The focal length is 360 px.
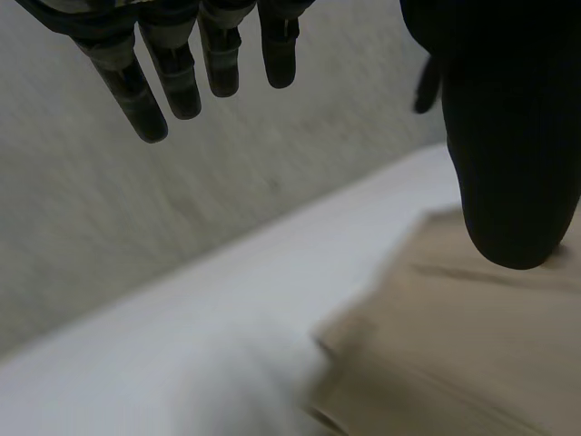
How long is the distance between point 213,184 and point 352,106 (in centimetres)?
36.4

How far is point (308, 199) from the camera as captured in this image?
2.484 feet

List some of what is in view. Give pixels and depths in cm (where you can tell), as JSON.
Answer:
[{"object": "flat white table", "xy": [172, 371]}, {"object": "rough grey wall", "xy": [136, 227], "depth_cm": 60.3}]

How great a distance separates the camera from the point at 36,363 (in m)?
0.490

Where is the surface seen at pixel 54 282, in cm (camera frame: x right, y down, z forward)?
(-37.0, 9.5, 55.1)

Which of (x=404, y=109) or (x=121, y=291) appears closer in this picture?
(x=121, y=291)

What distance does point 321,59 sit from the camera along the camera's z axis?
0.748 meters

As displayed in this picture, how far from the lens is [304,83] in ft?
2.404

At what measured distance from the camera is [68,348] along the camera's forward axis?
50.3 centimetres

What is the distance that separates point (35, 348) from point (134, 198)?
0.268m

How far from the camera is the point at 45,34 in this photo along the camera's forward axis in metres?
0.525

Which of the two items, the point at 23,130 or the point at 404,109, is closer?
the point at 23,130

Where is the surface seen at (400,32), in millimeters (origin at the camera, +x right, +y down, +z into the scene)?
(262, -452, 846)

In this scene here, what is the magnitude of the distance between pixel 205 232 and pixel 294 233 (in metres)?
0.165

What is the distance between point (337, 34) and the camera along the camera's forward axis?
76.1 centimetres

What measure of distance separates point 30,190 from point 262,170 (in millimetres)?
381

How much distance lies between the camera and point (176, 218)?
24.91 inches
